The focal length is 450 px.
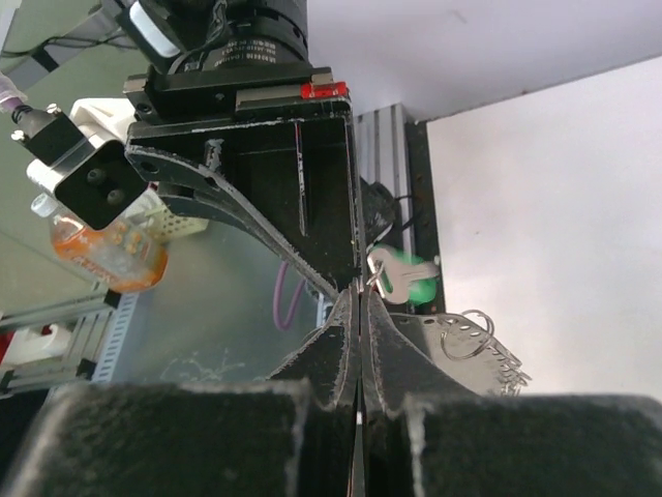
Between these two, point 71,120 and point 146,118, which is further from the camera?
point 71,120

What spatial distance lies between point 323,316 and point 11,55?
55.5cm

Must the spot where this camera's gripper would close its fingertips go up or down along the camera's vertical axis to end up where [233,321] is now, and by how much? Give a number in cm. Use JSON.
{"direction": "down", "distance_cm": 8.5}

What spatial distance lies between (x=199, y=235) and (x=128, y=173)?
547 millimetres

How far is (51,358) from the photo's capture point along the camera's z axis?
2.488 feet

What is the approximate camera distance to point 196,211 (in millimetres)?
232

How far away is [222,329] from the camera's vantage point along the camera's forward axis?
0.635m

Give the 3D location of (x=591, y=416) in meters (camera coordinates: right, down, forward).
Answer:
(0.019, 0.012, 0.031)

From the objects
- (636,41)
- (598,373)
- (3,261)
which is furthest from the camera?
(3,261)

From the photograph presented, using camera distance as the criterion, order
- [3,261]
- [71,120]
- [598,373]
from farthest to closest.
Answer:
[3,261]
[598,373]
[71,120]

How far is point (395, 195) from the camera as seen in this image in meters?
0.636

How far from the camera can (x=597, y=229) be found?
48.4cm

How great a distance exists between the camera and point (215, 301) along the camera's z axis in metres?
0.670

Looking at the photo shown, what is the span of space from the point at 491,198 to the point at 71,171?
0.483 meters

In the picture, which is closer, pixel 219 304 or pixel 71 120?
pixel 71 120

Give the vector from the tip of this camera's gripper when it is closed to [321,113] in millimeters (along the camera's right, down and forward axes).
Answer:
(-14, -74, 42)

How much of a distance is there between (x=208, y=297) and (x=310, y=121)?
536 millimetres

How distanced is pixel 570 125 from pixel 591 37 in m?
0.162

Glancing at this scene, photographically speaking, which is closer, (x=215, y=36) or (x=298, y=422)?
(x=298, y=422)

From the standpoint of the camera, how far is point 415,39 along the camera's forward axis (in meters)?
0.654

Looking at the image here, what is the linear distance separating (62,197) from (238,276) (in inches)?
18.26

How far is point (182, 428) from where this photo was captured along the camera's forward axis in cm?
3.2

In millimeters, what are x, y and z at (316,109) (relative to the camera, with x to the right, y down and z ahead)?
(-6, -59, 189)

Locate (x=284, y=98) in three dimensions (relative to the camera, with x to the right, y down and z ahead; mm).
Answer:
(-19, -63, 190)

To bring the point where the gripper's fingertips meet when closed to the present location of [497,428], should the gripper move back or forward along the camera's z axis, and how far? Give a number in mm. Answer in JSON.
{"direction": "back", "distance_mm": 118}

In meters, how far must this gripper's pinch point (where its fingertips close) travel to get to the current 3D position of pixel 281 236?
0.050

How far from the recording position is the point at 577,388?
0.408 m
